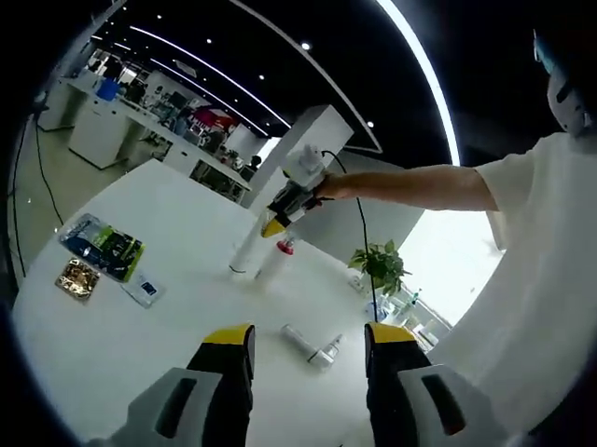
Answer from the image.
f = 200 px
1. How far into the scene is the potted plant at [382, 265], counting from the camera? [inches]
43.1 inches
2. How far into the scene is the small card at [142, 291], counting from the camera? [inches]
8.1 inches
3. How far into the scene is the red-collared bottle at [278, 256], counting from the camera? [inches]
17.9 inches
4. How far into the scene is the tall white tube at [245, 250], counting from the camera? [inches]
16.1 inches
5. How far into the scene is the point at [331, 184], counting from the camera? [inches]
15.2 inches
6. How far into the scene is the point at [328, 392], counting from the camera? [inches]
10.6 inches
